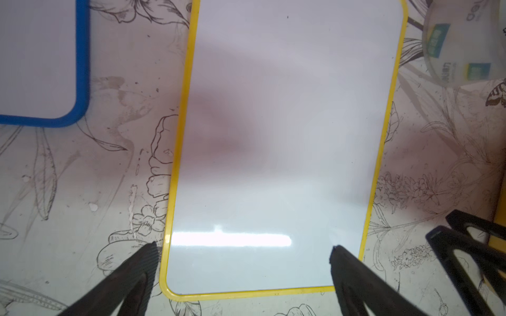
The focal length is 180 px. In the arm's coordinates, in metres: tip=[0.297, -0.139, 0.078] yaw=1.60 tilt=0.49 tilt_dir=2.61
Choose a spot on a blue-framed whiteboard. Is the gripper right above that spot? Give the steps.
Blue-framed whiteboard: pixel (44, 29)
Spot straight below the gripper: (224, 209)
Error right in the picture ≈ -0.119 m
Error up in the picture ≈ 0.128 m
Picture right, in the arm's axes = (cos(yaw), sin(yaw)) = (cos(1.60), sin(1.60)) = (-0.029, 1.000)
Picture up, in the arm's axes = (-sin(yaw), cos(yaw)) = (-1.000, -0.029)
Move = error right × picture right + error up × picture up = -0.119 × (-0.029, 1.000) + 0.128 × (-1.000, -0.029) = (-0.125, -0.123) m
Goal = tip + move = (0.297, -0.139) + (-0.125, -0.123) = (0.172, -0.262) m
Length of the move = √((-0.125)² + (-0.123)²) = 0.175 m
Lined up (within 0.02 m)? 0.175 ≥ 0.02, so no
